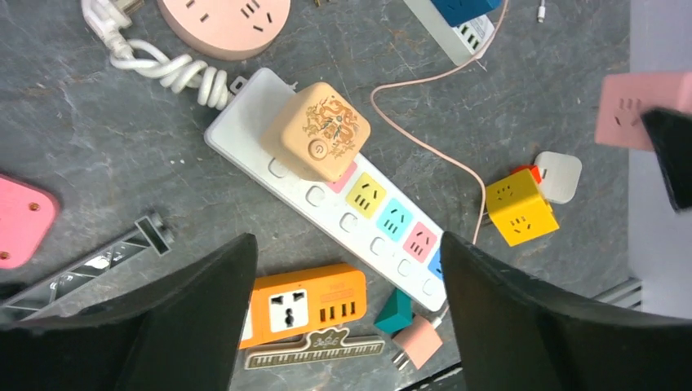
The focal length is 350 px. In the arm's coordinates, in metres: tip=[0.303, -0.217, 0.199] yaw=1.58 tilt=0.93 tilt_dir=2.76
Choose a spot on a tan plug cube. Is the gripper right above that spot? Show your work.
Tan plug cube: pixel (326, 130)
Spot straight below the gripper: (253, 208)
Offset right in the image ≈ 0.034 m
Offset up in the image ≈ 0.060 m
Image right, in the arm's axes = (cos(yaw), sin(yaw)) = (cos(1.58), sin(1.58)) = (-0.009, 1.000)
Image up, in the arm's axes = (-sin(yaw), cos(yaw)) = (-1.000, -0.009)
Move = offset right × image right + offset up × image up = 0.034 × (-0.009, 1.000) + 0.060 × (-1.000, -0.009) = (-0.060, 0.033) m
Goal = tip + move = (0.303, -0.217) + (-0.060, 0.033) = (0.243, -0.184) m
Length of the move = √((-0.060)² + 0.033²) = 0.068 m
Lined up (within 0.02 m)? 0.068 ≥ 0.02, so no
